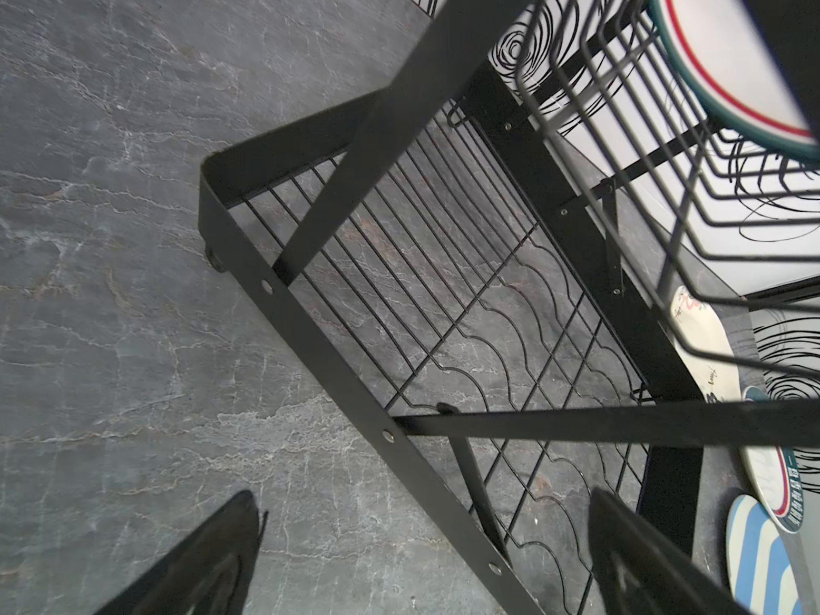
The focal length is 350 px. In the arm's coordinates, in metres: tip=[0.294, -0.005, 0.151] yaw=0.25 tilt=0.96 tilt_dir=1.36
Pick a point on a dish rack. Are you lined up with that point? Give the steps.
Dish rack: pixel (413, 225)
Spot straight below the gripper: (290, 475)
Error right in the image ≈ 0.080 m
Error up in the image ≈ 0.183 m
Image right, in the arm's axes = (cos(yaw), sin(yaw)) = (cos(0.25), sin(0.25)) = (0.969, 0.247)
Image up, in the arm's axes = (-sin(yaw), cos(yaw)) = (-0.247, 0.969)
Move = error right · image right + error up · image up = 0.080 · (0.969, 0.247) + 0.183 · (-0.247, 0.969) = (0.032, 0.197) m
Target = tip + move = (0.294, -0.005) + (0.032, 0.197) = (0.326, 0.192) m
Distance to move = √(0.032² + 0.197²) = 0.200 m
Lined up (within 0.02 m)? 0.200 ≥ 0.02, so no
